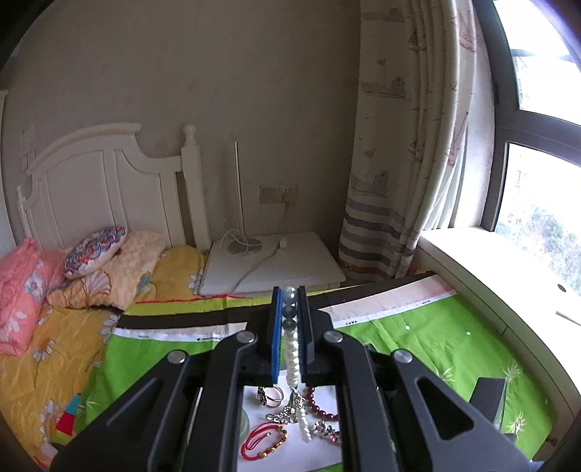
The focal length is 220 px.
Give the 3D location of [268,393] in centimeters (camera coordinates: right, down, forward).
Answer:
(-3.2, 22.7, 27.3)

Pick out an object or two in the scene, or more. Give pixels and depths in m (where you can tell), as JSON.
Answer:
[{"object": "white pearl necklace", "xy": [292, 359]}, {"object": "white bedside table", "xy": [276, 265], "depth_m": 0.864}, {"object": "white headboard", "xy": [102, 188], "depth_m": 0.810}, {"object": "window sill", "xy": [508, 290]}]

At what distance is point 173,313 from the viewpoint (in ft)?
1.378

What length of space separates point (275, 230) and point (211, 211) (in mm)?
325

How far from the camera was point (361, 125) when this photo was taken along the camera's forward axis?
0.733 meters

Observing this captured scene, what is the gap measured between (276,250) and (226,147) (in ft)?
1.656

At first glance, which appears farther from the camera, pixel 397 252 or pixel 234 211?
pixel 234 211

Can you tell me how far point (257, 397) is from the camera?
0.252 m

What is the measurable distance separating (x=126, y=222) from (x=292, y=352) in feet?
3.795

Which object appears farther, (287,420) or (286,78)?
(286,78)

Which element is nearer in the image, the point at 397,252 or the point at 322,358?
the point at 322,358

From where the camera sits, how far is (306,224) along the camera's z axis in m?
1.122

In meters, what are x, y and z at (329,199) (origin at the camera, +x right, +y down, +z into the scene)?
(0.196, -0.195, 1.086)

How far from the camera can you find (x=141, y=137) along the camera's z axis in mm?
787

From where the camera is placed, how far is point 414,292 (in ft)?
1.555

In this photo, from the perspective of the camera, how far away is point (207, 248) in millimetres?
1036

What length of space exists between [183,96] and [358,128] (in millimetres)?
754

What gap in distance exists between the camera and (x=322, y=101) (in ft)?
2.860
